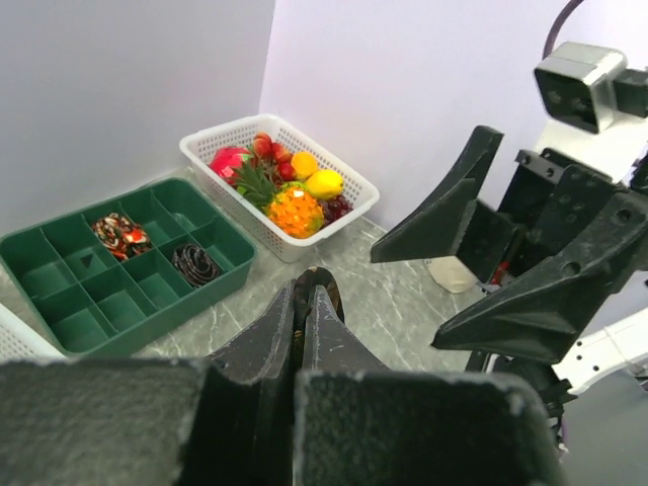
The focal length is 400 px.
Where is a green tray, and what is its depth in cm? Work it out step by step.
Pixel: (73, 277)
Endpoints: (38, 313), (214, 208)
Span in the image = √((214 − 38)² + (313 − 208)²) = 205 px
Real span ≈ 30.3 cm
Distance = focal length × real span ÷ span in the image = 400 × 30.3 ÷ 205 = 59.1 cm
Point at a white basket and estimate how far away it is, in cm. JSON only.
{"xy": [198, 146], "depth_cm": 79.6}
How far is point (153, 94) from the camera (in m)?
0.681
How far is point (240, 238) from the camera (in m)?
0.674
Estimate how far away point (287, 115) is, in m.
0.933
